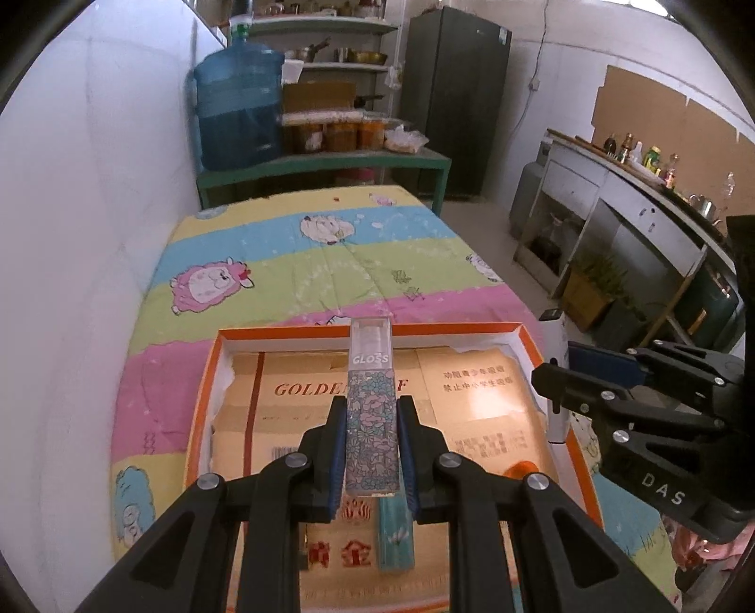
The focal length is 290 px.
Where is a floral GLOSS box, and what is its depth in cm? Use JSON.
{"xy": [370, 415], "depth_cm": 10.8}
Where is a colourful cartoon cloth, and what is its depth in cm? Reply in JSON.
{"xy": [330, 255], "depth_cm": 38.3}
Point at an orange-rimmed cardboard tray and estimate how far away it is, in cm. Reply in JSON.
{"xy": [214, 372], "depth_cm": 21.9}
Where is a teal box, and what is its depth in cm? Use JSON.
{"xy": [396, 533], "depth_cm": 15.4}
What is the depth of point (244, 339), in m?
0.246
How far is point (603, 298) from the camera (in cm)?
93.2
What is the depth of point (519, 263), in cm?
140.4
